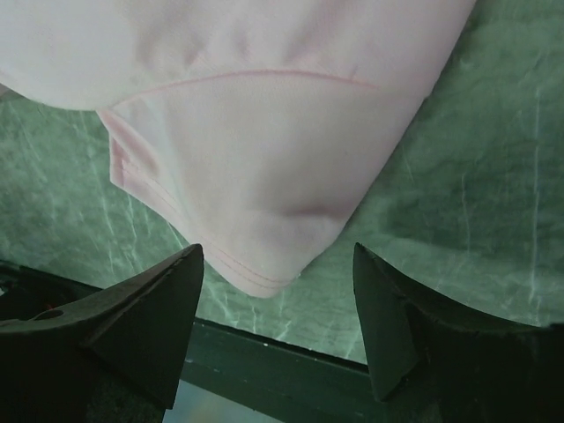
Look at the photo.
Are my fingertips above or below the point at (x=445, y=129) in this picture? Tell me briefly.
The fingertips appear below the point at (x=445, y=129) in the picture.
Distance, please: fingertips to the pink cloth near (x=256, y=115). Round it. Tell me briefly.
The separation between the fingertips and the pink cloth near (x=256, y=115) measures 0.06 meters.
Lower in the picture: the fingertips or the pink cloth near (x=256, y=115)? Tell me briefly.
In the picture, the fingertips appear lower than the pink cloth near (x=256, y=115).
